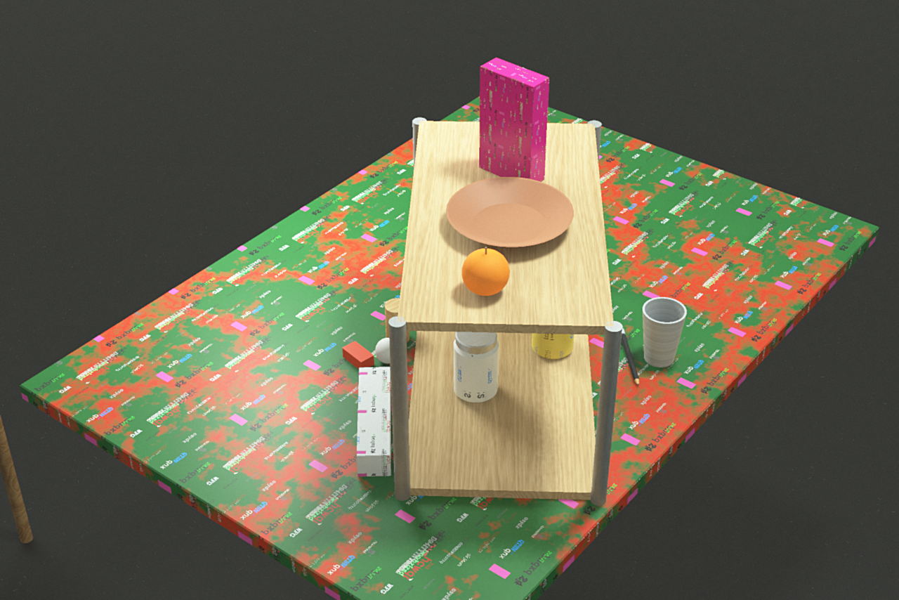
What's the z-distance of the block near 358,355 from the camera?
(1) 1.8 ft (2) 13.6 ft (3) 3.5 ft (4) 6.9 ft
4
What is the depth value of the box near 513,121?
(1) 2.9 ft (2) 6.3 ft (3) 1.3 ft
2
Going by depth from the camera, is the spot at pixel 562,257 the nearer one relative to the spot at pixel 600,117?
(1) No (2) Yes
2
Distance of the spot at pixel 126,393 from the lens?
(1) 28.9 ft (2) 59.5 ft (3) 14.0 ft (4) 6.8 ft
4
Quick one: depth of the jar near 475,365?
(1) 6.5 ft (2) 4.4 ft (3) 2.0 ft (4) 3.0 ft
1
